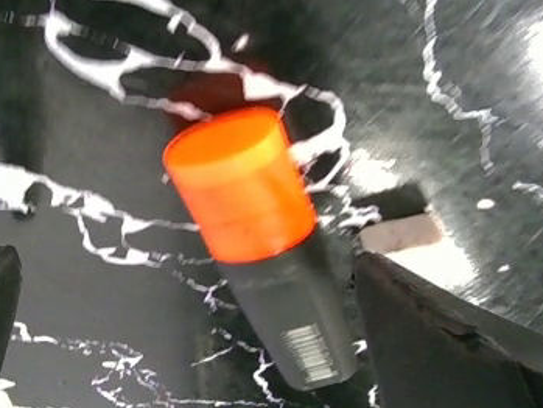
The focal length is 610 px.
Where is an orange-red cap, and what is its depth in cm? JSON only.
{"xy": [235, 176], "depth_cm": 12.8}
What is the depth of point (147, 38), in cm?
12.4
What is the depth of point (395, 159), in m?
0.149
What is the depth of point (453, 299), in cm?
10.5
